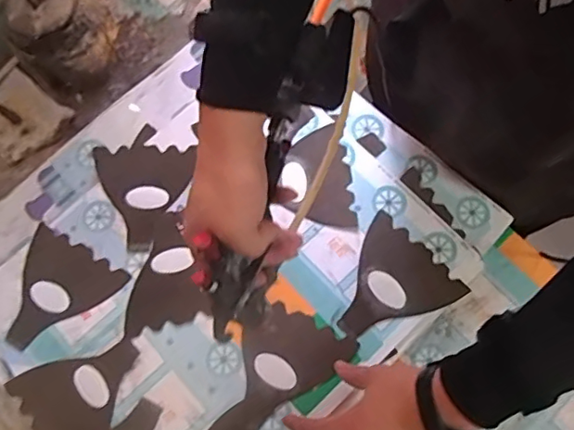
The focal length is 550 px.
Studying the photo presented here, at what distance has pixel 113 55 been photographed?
715 millimetres

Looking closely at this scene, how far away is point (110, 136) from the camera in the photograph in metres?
0.70

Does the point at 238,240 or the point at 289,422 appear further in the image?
the point at 289,422

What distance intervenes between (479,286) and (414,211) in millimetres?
111

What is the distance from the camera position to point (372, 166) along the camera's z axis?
0.65 m

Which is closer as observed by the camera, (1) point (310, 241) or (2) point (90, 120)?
(1) point (310, 241)

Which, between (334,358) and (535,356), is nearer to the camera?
(535,356)

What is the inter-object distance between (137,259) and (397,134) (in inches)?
13.25

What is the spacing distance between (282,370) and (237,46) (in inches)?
13.70

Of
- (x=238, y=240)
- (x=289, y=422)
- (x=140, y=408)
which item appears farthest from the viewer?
(x=140, y=408)

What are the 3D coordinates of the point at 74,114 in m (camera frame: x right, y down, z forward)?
(-0.266, -0.126, 0.708)

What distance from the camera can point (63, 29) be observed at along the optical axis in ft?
2.05

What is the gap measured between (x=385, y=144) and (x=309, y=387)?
0.29 meters

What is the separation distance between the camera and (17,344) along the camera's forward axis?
61.3 centimetres

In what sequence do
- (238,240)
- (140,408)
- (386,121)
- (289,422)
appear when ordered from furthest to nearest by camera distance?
(386,121), (140,408), (289,422), (238,240)

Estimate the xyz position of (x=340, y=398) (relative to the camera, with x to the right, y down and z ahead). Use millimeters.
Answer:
(55, 188, 559)

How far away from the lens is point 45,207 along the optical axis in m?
0.68

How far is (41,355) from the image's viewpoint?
0.61 metres

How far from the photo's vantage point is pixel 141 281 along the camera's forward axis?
2.052 feet

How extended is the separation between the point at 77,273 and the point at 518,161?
492mm

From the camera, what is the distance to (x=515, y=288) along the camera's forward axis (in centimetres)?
59.0

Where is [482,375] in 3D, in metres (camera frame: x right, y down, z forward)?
(0.155, 0.127, 0.426)

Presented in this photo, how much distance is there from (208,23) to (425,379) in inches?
12.65
